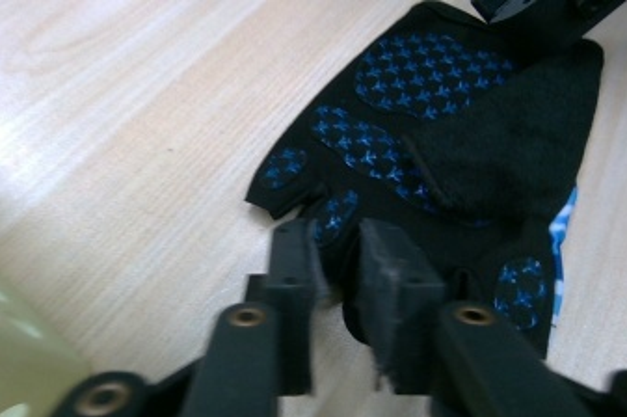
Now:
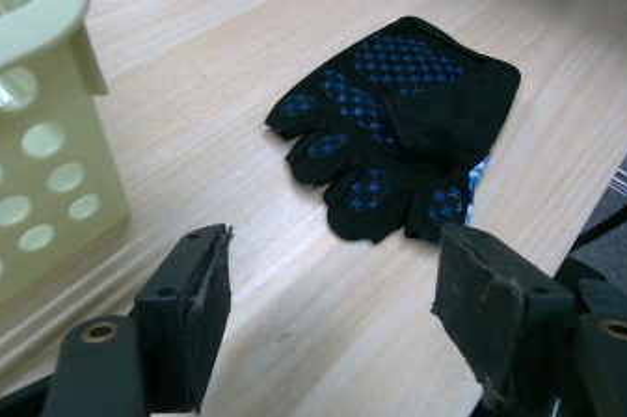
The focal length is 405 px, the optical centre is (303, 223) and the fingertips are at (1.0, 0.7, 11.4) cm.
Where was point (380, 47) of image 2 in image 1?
[389, 56]
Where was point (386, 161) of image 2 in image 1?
[418, 225]
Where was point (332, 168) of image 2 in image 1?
[347, 255]
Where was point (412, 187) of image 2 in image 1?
[463, 267]
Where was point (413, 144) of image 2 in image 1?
[456, 199]
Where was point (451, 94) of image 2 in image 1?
[500, 107]
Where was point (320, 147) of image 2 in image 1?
[325, 225]
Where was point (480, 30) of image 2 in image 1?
out of view
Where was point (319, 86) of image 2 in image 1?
[311, 132]
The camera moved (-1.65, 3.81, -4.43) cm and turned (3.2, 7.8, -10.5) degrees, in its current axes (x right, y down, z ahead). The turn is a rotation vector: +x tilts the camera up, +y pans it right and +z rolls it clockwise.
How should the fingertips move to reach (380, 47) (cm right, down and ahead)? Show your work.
Match in image 1: (389, 56)
Lens distortion: small
Without the rotation = (389, 56) rotated by (-3.2, -7.8, 10.5) degrees = (357, 98)
Parallax in y = 98 − 47 = 51 px
Pixels from centre = 98 − 223 = -125 px
Depth = (focal length × move down − pixels from centre × move ahead) / parallax = (405 × 3.81 − (-125) × (-4.43)) / 51 = (1543.05 − 553.75) / 51 = 989.3 / 51 = 19.4 cm
Right of the camera = (x − centre x) × depth / focal length = (380 − 303) × 19.4 / 405 = 3.7 cm
Down from the camera = (y − centre y) × depth / focal length = (47 − 223) × 19.4 / 405 = -8.4 cm
Offset = (right, down, depth) − fingertips = (3.7, -8.4, 19.4) − (1.0, 0.7, 11.4) = (2.7, -9.1, 8.0) cm
Would closing now pinch that exact spot? no
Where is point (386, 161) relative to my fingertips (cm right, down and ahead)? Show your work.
Match in image 1: (418, 225)
Lens distortion: small
Without the rotation = (418, 225) rotated by (-3.2, -7.8, 10.5) degrees = (357, 263)
Parallax in y = 263 − 161 = 102 px
Pixels from centre = 263 − 223 = 40 px
Depth = (focal length × move down − pixels from centre × move ahead) / parallax = (405 × 3.81 − 40 × (-4.43)) / 102 = (1543.05 − (-177.2)) / 102 = 1720.25 / 102 = 16.9 cm
Right of the camera = (x − centre x) × depth / focal length = (386 − 303) × 16.9 / 405 = 3.5 cm
Down from the camera = (y − centre y) × depth / focal length = (161 − 223) × 16.9 / 405 = -2.6 cm
Offset = (right, down, depth) − fingertips = (3.5, -2.6, 16.9) − (1.0, 0.7, 11.4) = (2.5, -3.3, 5.5) cm
Would closing now pinch that exact spot? no
